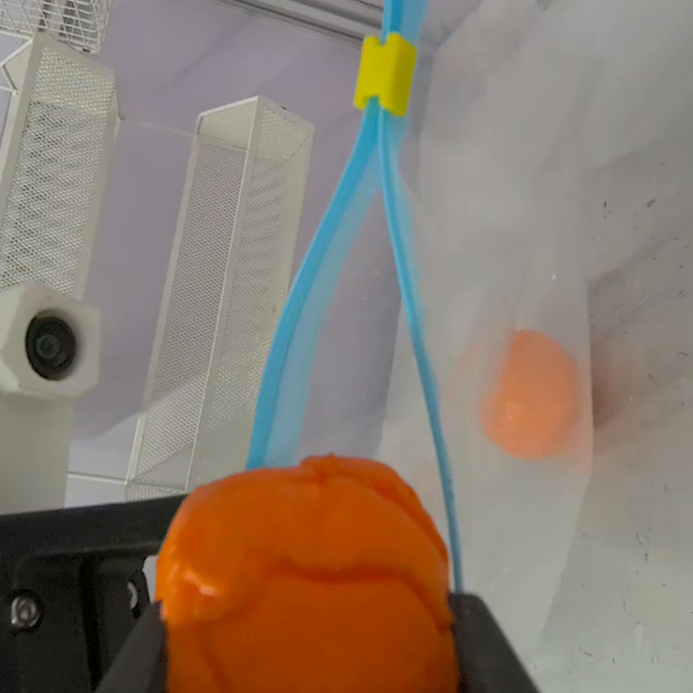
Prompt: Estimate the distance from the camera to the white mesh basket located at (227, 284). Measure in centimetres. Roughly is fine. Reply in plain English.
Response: It's 48 cm away.

